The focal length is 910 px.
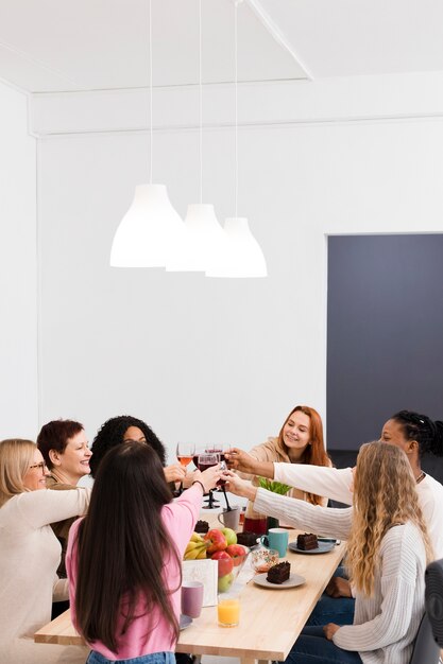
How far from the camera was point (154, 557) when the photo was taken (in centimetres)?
213

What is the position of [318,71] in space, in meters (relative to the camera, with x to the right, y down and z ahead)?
(0.52, -1.40, 4.88)

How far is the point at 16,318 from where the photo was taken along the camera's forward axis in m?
5.30

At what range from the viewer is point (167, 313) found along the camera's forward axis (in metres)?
5.38

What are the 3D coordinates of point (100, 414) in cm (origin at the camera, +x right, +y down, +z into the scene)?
(-73, 49, 546)

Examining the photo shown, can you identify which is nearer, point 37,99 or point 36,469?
point 36,469

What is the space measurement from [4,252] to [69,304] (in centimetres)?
55

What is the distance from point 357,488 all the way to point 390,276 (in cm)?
623

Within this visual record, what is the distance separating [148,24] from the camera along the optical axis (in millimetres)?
4023

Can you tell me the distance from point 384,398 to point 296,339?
3.83 m

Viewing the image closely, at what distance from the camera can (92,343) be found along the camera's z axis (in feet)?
18.0

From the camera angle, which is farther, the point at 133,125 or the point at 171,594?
the point at 133,125

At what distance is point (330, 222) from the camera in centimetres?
512

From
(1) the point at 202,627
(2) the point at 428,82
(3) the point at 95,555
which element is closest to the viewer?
(3) the point at 95,555

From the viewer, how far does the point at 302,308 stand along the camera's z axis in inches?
204

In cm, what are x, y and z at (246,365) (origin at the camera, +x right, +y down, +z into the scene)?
(15, 19, 527)

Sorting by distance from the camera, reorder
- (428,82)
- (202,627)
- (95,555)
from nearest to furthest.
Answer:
(95,555) < (202,627) < (428,82)

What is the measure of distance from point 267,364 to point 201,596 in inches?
109

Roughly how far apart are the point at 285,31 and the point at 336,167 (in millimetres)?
1131

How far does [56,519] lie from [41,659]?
402mm

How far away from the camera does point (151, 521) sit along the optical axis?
2.14m

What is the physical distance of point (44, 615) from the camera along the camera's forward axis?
2760mm

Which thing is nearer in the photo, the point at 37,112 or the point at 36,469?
the point at 36,469
